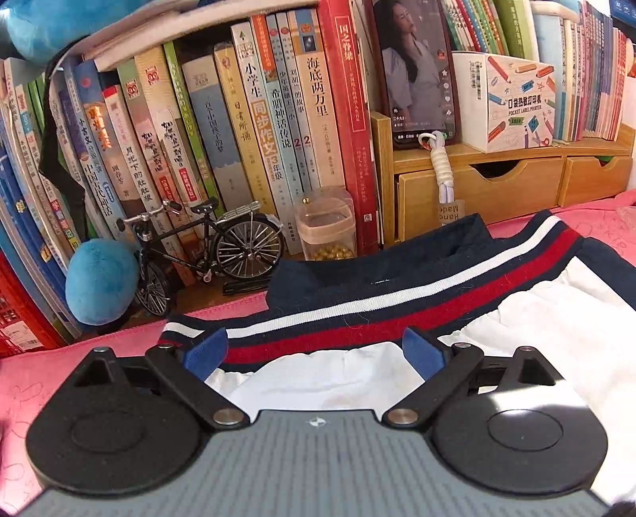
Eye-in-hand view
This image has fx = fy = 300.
Next: the spot at column 404, row 68 or the spot at column 549, row 189, which is closer to the camera? Answer: spot at column 404, row 68
What's the range from the camera to the shorts at column 537, row 338 in millimeters? A rough figure will do. Just the number. Answer: 132
Give me the depth of the spot at column 390, row 82. Measure in millimeters. A rough figure will do. Just the number. Answer: 221
